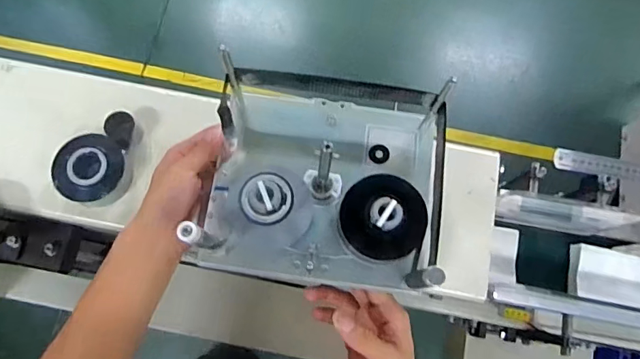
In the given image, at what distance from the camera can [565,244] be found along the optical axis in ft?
2.302

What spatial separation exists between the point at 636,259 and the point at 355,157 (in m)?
0.511

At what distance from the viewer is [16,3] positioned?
7.272 ft

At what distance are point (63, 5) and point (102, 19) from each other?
211 mm

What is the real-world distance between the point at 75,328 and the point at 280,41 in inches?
72.47

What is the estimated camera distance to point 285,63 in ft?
7.086

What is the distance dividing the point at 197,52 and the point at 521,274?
6.031 ft

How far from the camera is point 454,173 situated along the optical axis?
1.731 ft

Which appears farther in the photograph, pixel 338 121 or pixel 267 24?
pixel 267 24

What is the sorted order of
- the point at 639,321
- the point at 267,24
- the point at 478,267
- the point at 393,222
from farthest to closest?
the point at 267,24
the point at 639,321
the point at 478,267
the point at 393,222

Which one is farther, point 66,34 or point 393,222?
point 66,34

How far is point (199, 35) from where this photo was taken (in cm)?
211.2

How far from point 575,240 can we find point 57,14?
244.2 centimetres

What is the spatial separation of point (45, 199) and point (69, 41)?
81.78 inches

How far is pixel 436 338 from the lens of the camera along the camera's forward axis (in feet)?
5.668

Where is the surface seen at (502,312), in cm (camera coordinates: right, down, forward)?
(26.3, 19.2, 66.7)

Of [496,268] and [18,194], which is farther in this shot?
[496,268]

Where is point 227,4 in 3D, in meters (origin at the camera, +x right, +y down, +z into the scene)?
(-0.414, -0.782, 2.056)

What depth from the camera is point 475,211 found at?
51.5 cm

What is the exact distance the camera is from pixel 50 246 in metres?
0.543

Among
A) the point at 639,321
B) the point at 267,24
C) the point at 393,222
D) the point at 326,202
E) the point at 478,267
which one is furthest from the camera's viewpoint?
the point at 267,24

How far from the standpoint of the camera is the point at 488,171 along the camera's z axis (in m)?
0.529

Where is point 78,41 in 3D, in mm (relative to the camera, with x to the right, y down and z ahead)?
(-1178, -676, 2249)
